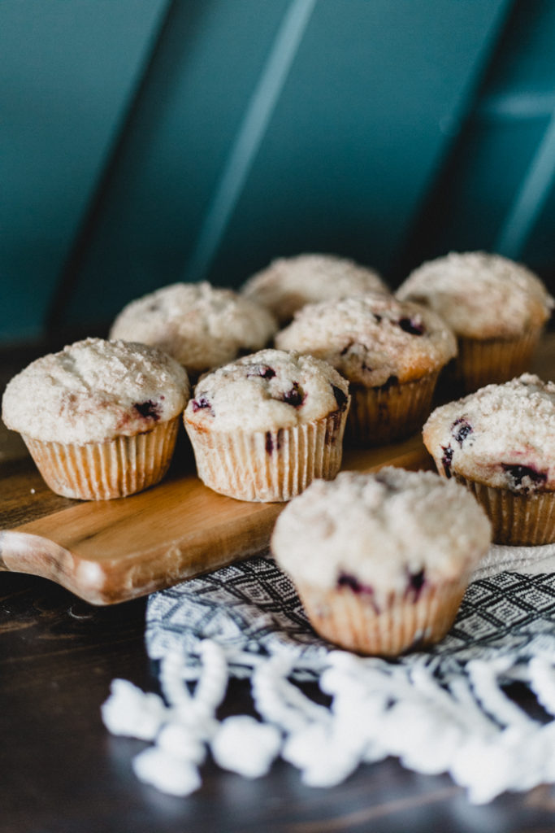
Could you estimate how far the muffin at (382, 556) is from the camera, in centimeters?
Roughly 44.3 centimeters from the viewpoint.
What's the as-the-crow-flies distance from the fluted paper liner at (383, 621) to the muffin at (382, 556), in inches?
1.1 inches
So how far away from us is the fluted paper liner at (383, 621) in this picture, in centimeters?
Somewhere near 45.5 centimeters.
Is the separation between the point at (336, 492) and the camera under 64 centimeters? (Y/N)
Y
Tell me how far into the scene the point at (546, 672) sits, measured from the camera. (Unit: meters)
Approximately 0.447 meters.
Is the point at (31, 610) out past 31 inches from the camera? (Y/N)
N
